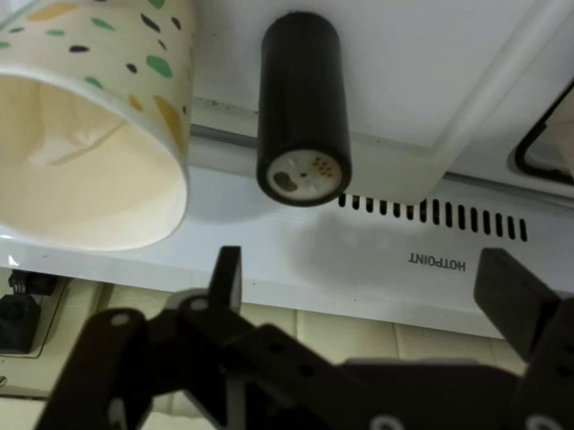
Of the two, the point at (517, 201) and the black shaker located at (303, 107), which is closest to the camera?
the black shaker located at (303, 107)
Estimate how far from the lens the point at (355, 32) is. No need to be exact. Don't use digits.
twenty-two centimetres
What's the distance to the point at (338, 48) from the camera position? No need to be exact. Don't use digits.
twenty-two centimetres
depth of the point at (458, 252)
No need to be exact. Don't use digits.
thirty-three centimetres
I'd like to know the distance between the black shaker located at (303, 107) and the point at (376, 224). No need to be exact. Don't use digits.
seventeen centimetres
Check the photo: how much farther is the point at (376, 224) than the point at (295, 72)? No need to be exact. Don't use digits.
thirteen centimetres
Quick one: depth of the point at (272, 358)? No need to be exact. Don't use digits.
nine centimetres
